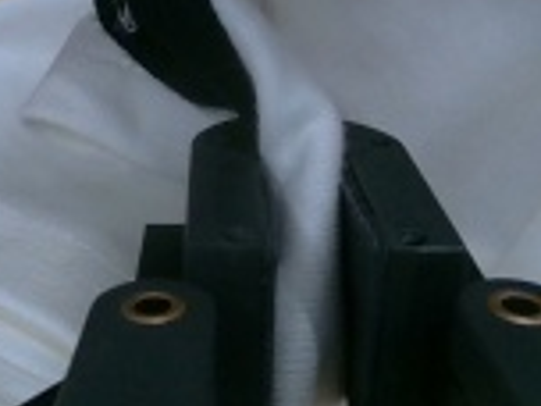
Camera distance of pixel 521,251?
Roughly 17.3 centimetres.
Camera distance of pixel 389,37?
Roughly 13.5 centimetres.
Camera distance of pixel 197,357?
Roughly 6.4 centimetres.
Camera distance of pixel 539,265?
Roughly 17.2 centimetres.
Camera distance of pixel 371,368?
Roughly 8.1 centimetres.
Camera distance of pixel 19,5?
Roughly 20.2 centimetres.
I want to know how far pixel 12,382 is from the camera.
Looks like 14.0 centimetres.
